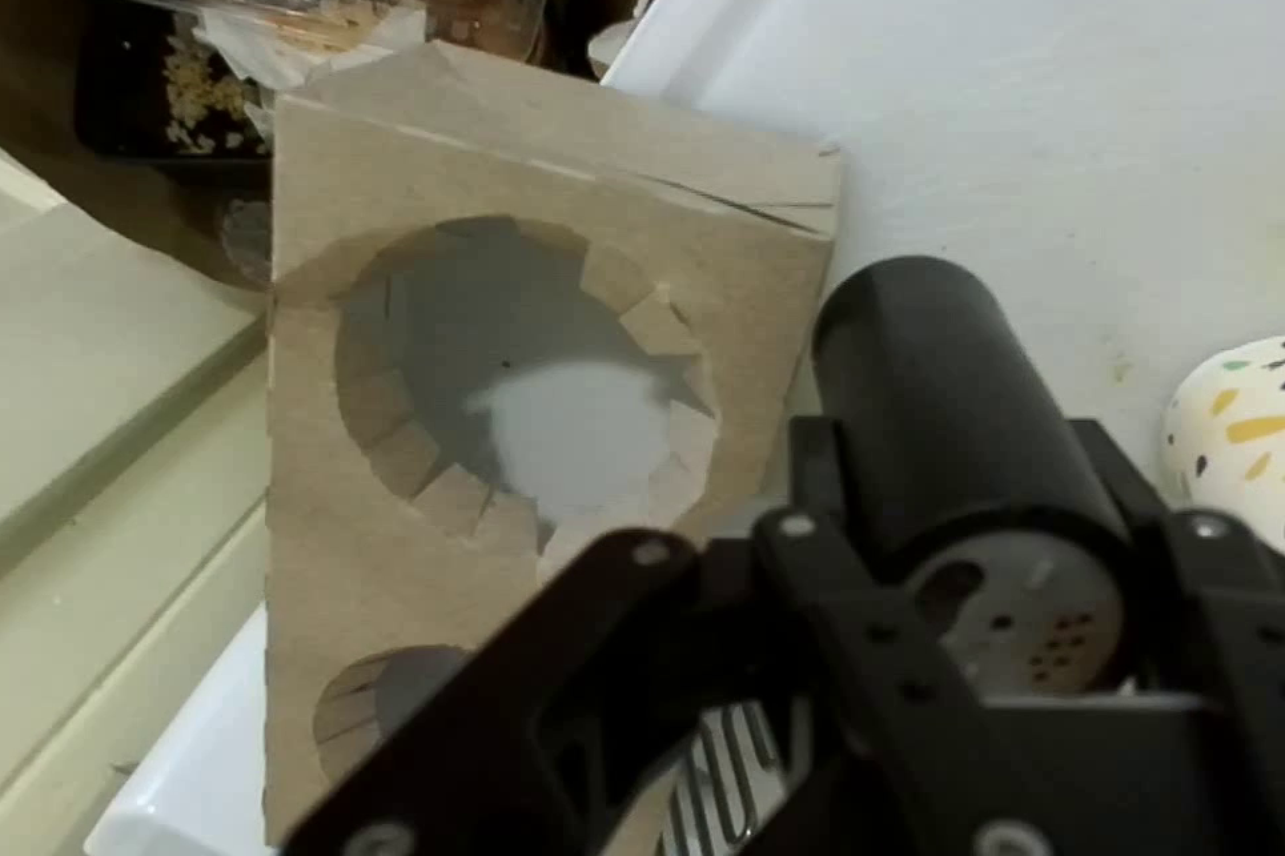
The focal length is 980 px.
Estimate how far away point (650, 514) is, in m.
0.218
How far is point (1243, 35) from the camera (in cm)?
23.7
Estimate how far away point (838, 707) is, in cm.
8.9
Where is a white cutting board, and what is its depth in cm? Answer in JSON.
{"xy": [1225, 115], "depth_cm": 24.6}
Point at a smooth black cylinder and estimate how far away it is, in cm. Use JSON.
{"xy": [964, 458], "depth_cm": 13.5}
